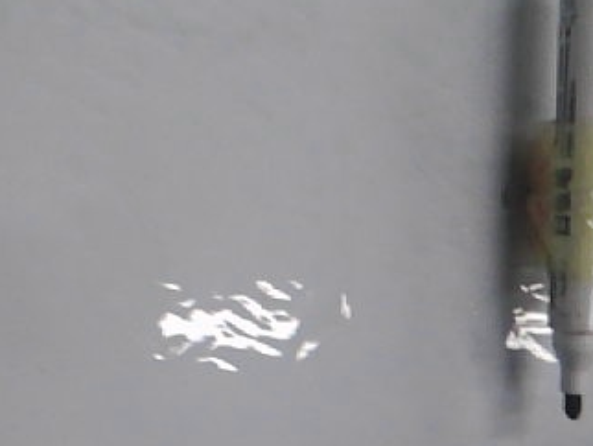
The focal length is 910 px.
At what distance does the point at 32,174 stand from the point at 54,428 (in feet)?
0.209

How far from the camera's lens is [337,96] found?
0.247 metres

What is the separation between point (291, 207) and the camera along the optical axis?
0.244 metres

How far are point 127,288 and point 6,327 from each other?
0.103 ft

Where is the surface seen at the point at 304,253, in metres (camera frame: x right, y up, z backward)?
(0.002, -0.008, -0.246)

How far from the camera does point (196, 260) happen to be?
234 millimetres

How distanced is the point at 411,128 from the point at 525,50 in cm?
4.2

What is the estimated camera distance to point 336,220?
24.9 cm

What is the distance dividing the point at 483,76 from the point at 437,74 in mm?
15

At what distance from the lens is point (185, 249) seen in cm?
23.3

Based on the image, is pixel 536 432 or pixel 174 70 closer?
pixel 174 70

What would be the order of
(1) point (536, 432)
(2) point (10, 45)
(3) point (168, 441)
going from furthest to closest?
(1) point (536, 432) → (3) point (168, 441) → (2) point (10, 45)

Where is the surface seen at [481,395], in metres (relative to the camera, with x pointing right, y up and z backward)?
(0.054, -0.051, -0.270)

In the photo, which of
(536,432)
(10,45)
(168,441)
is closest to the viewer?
(10,45)

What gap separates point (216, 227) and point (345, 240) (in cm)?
3.7

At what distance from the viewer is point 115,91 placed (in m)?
0.224

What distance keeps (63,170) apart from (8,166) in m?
0.013

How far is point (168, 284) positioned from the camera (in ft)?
0.760

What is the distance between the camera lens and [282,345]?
245 mm

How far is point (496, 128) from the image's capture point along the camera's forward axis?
0.873ft

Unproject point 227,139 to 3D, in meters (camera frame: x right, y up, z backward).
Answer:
(-0.018, 0.022, -0.236)

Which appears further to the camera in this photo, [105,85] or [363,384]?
[363,384]

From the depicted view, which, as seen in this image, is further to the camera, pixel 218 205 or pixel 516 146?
pixel 516 146
